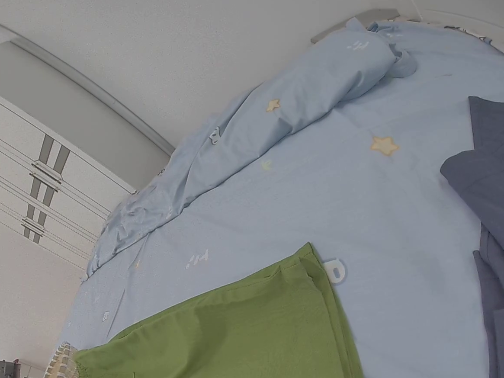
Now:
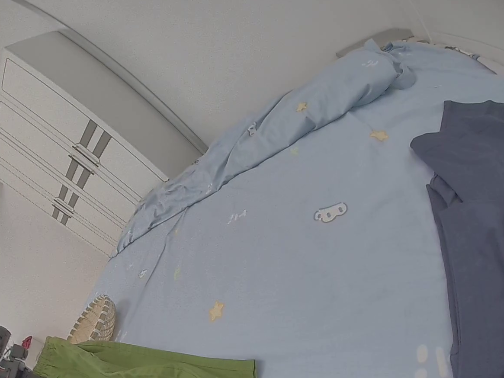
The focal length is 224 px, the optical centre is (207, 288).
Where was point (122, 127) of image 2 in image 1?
[81, 139]
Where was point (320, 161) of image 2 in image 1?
[301, 183]
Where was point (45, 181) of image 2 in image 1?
[11, 201]
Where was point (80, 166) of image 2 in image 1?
[43, 184]
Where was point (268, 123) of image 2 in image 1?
[233, 128]
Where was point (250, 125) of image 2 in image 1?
[212, 130]
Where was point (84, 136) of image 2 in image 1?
[42, 153]
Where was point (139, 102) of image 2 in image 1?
[99, 109]
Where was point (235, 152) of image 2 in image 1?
[196, 167]
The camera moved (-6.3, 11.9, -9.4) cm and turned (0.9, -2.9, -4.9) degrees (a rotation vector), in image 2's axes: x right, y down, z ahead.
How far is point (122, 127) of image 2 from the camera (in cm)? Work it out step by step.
Same point in image 1: (81, 139)
Lens distortion: too large to triangulate
Estimated depth ≈ 119.2 cm
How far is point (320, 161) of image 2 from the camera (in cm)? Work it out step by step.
Same point in image 1: (301, 183)
Lens distortion: too large to triangulate
Estimated depth ≈ 38.2 cm
